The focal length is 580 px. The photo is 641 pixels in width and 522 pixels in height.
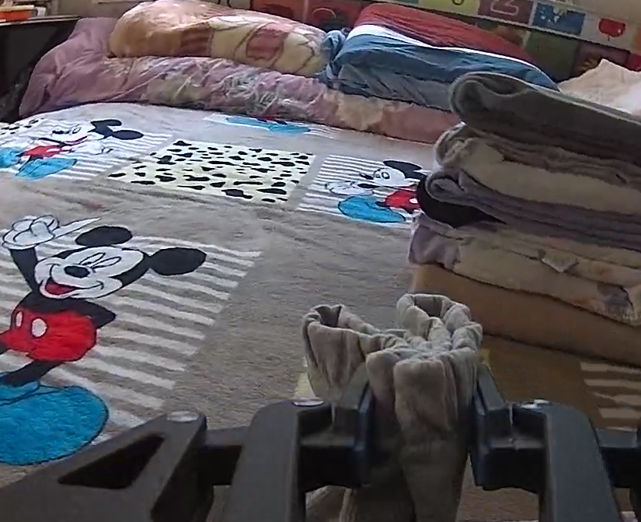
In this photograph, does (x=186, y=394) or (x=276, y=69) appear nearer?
(x=186, y=394)

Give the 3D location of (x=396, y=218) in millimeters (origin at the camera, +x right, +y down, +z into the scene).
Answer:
(98, -56, 748)

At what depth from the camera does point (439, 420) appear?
4.87 inches

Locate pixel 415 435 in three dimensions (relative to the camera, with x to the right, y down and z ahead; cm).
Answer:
(2.0, 3.9, 12.4)

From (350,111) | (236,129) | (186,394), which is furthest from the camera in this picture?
(350,111)

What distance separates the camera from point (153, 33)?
4.613 ft

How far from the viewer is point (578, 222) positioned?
0.453 meters

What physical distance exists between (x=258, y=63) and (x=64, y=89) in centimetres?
53.1

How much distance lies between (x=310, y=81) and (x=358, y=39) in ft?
0.534

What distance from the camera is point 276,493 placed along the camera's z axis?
2.95 inches

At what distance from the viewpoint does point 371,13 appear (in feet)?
5.175

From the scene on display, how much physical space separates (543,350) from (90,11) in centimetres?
194.5

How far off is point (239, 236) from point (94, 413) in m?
0.324

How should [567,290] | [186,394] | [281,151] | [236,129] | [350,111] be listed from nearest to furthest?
1. [186,394]
2. [567,290]
3. [281,151]
4. [236,129]
5. [350,111]

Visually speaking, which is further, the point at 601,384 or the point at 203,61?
the point at 203,61

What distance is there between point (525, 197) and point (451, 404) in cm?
37.2

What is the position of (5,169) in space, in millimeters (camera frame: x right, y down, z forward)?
(-494, -133, 795)

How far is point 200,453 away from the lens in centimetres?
9.3

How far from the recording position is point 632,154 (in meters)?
0.434

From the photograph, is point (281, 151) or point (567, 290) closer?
point (567, 290)

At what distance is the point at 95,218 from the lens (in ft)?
2.128

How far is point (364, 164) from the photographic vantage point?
1000 millimetres

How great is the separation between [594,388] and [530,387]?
58 millimetres
